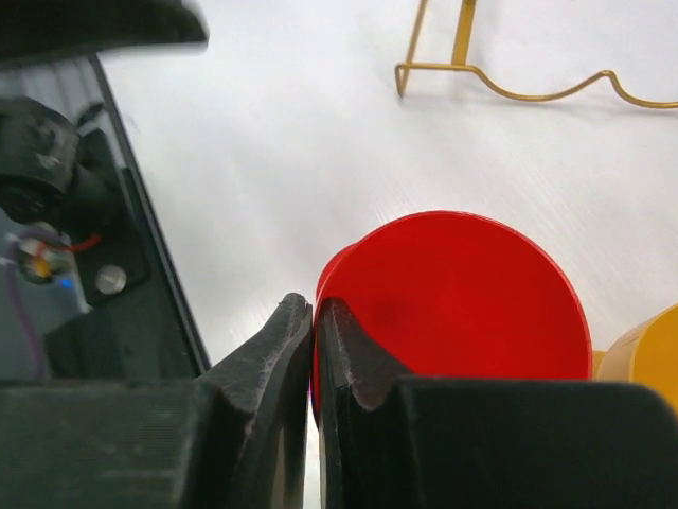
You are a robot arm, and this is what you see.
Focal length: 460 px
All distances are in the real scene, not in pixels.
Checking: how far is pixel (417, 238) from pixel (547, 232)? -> roughly 0.287 meters
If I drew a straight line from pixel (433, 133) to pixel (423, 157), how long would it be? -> roughly 0.027 meters
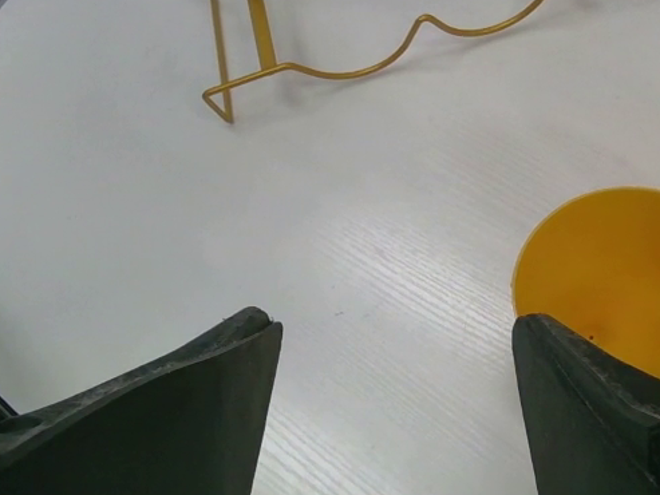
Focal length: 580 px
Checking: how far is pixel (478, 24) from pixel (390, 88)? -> roughly 0.084 meters
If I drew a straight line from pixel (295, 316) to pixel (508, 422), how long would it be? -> roughly 0.160 meters
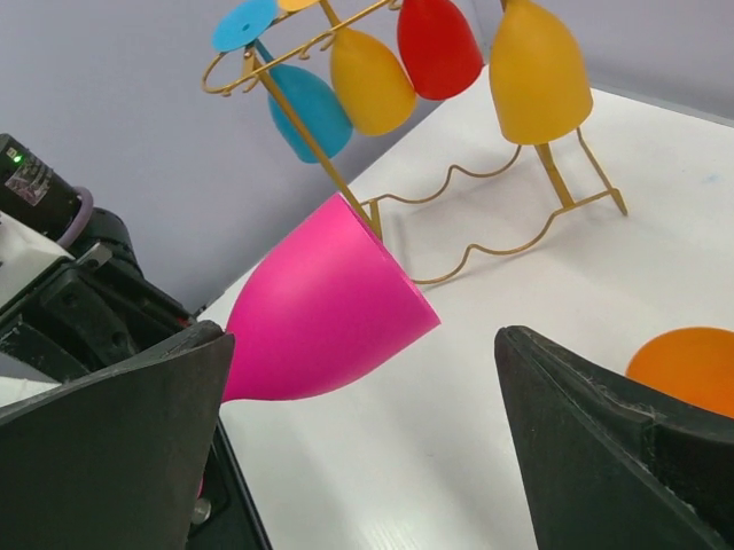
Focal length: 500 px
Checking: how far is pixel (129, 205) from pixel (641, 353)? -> roughly 0.689 meters
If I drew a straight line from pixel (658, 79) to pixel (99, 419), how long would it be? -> roughly 0.761 meters
